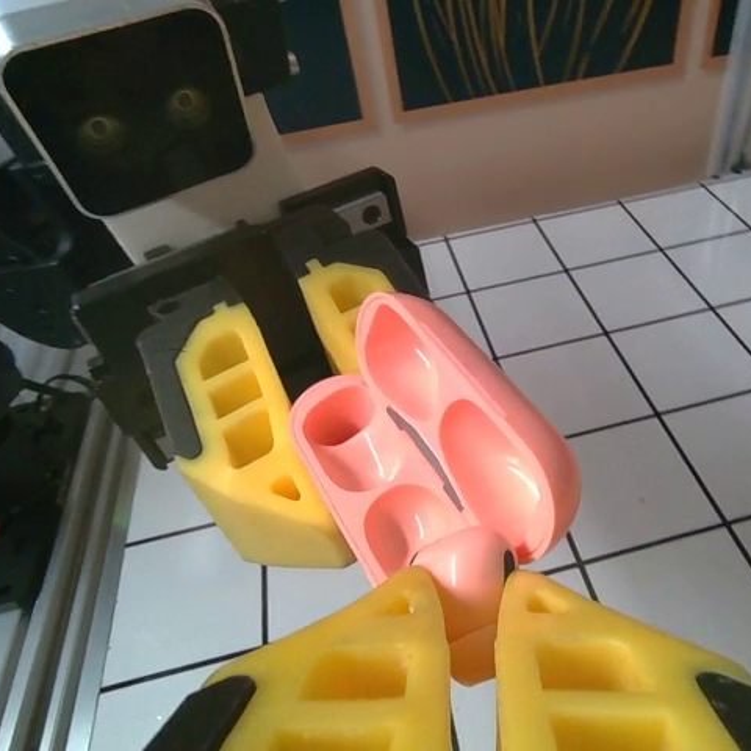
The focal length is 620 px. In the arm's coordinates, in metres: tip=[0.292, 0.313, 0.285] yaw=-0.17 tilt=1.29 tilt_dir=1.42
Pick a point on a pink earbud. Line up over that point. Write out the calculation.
Pink earbud: at (468, 562)
Where the gripper would land: (470, 610)
Offset right in the picture ~ -0.001 m
Offset up in the picture ~ 0.003 m
Picture right, in the arm's axes = (cos(yaw), sin(yaw)) = (cos(-0.17), sin(-0.17)) = (0.986, -0.169)
Picture up, in the arm's axes = (-sin(yaw), cos(yaw)) = (0.169, 0.986)
Move = offset right * picture right + offset up * picture up = -0.001 * (0.986, -0.169) + 0.003 * (0.169, 0.986) = (0.000, 0.003) m
New position = tip + move = (0.292, 0.313) + (0.000, 0.003) = (0.292, 0.316) m
Length of the move = sqrt(0.000**2 + 0.003**2) = 0.003 m
Lined up before the move (within 0.02 m)? 0.003 < 0.02, so yes
